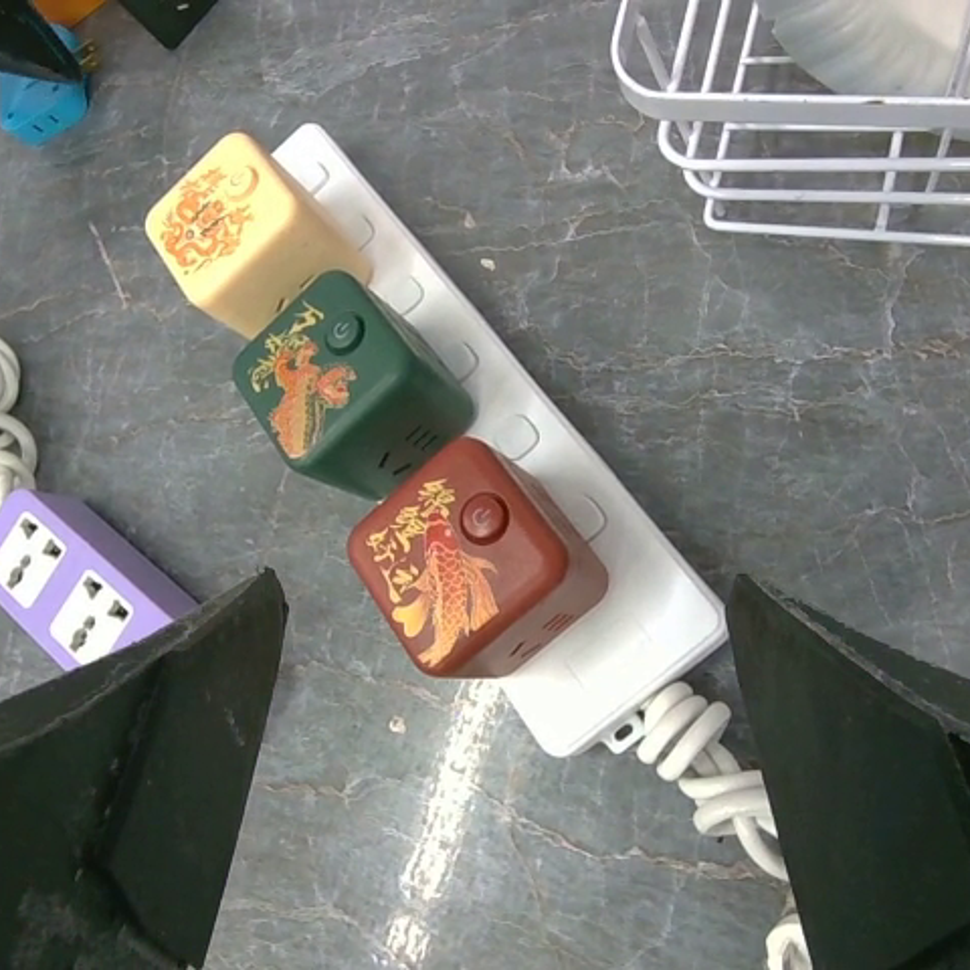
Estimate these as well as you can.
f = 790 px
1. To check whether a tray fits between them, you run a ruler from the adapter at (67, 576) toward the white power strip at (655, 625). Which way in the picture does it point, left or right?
Right.
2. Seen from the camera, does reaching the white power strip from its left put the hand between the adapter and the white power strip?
Yes.
